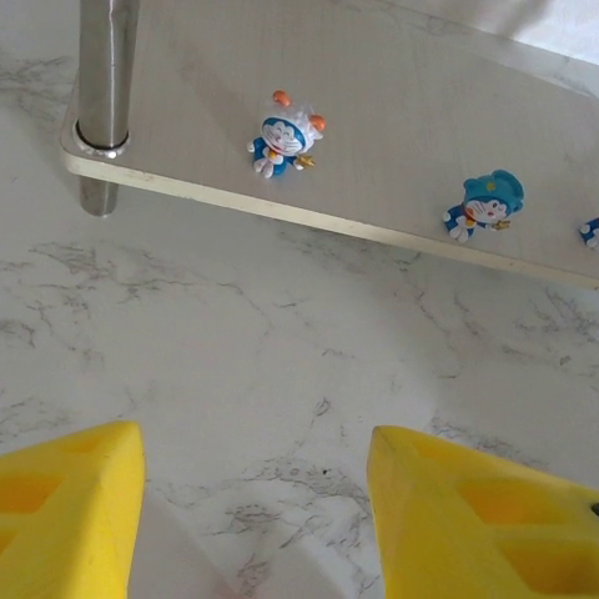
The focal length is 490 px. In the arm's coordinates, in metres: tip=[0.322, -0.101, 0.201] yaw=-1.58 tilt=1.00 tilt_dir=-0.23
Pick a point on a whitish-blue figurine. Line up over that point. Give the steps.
Whitish-blue figurine: at (496, 196)
Going straight down, the gripper lands at: (141, 500)
Gap right in the picture ≈ 0.172 m
Gap up in the picture ≈ 0.163 m
Picture right, in the arm's axes = (cos(yaw), sin(yaw)) = (cos(-1.58), sin(-1.58)) = (-0.009, -1.000)
Picture up, in the arm's axes = (-sin(yaw), cos(yaw)) = (1.000, -0.009)
Move = gap right × picture right + gap up × picture up = 0.172 × (-0.009, -1.000) + 0.163 × (1.000, -0.009) = (0.161, -0.173) m
Target = tip + move = (0.322, -0.101) + (0.161, -0.173) = (0.483, -0.274) m
Distance to move = √(0.161² + (-0.173)²) = 0.236 m
Already lined up (within 0.02 m)? 0.236 ≥ 0.02, so no
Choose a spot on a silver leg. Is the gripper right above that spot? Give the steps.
Silver leg: at (107, 43)
Going straight down, the gripper lands at: (141, 500)
Gap right in the picture ≈ -0.050 m
Gap up in the picture ≈ 0.169 m
Picture right, in the arm's axes = (cos(yaw), sin(yaw)) = (cos(-1.58), sin(-1.58)) = (-0.009, -1.000)
Picture up, in the arm's axes = (-sin(yaw), cos(yaw)) = (1.000, -0.009)
Move = gap right × picture right + gap up × picture up = -0.050 × (-0.009, -1.000) + 0.169 × (1.000, -0.009) = (0.169, 0.048) m
Target = tip + move = (0.322, -0.101) + (0.169, 0.048) = (0.491, -0.053) m
Distance to move = √(0.169² + 0.048²) = 0.176 m
Lined up (within 0.02 m)? 0.176 ≥ 0.02, so no
